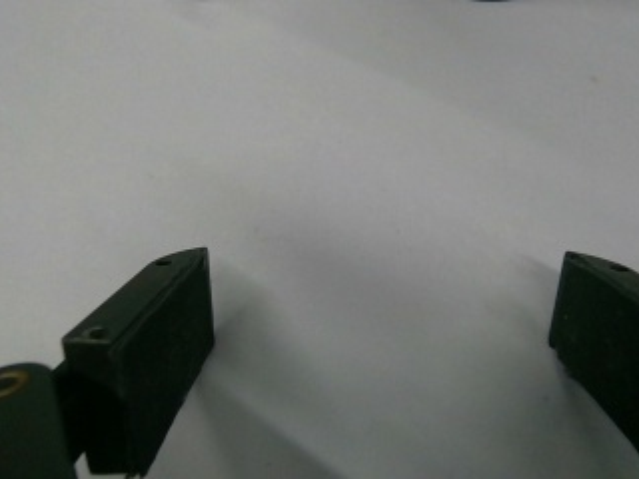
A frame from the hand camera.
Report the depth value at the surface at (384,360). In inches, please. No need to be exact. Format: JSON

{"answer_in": 4}

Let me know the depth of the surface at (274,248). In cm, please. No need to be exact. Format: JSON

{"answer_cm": 11}

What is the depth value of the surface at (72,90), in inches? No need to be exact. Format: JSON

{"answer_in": 6}

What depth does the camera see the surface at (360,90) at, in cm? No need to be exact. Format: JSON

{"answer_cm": 14}

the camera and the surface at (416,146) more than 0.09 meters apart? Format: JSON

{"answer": true}

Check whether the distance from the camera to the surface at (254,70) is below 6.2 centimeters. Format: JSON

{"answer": false}

